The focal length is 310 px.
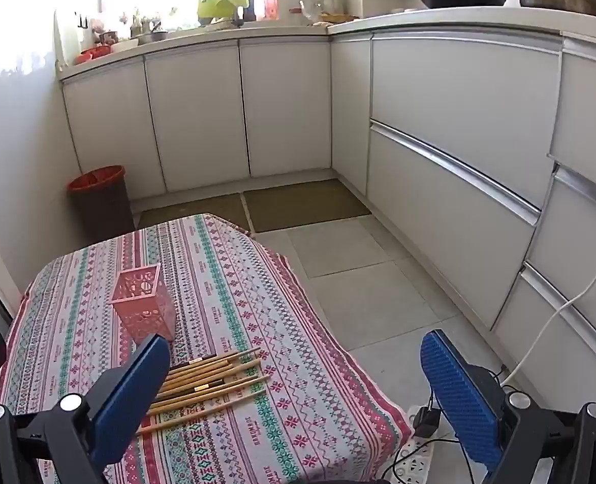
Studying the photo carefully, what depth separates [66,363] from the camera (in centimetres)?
38.6

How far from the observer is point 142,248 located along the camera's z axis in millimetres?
650

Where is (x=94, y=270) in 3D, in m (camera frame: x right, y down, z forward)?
(-0.455, 0.062, 0.592)

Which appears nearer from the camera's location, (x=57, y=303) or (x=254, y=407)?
(x=254, y=407)

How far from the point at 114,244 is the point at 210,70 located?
853 millimetres

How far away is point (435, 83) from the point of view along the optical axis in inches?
25.73

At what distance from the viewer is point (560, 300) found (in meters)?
0.417

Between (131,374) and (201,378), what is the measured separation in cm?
34.5

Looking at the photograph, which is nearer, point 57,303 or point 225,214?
point 57,303

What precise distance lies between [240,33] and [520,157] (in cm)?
111.9

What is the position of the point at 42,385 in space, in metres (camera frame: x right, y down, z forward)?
(-0.416, 0.231, 0.340)

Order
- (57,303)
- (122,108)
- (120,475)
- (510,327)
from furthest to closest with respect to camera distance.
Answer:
1. (122,108)
2. (510,327)
3. (57,303)
4. (120,475)

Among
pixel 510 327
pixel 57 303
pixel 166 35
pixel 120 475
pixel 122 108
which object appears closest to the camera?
pixel 120 475

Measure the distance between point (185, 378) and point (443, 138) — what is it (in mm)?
745

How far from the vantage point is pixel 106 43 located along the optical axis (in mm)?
1271

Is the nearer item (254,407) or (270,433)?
(270,433)

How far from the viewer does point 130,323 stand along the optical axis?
1.336 feet

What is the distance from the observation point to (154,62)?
1031mm

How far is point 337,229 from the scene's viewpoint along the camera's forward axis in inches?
47.07

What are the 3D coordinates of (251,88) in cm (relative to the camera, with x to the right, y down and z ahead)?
(-19.5, -65.4, 121.2)

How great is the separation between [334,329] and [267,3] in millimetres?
1778

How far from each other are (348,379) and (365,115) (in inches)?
37.50

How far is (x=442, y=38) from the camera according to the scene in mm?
568
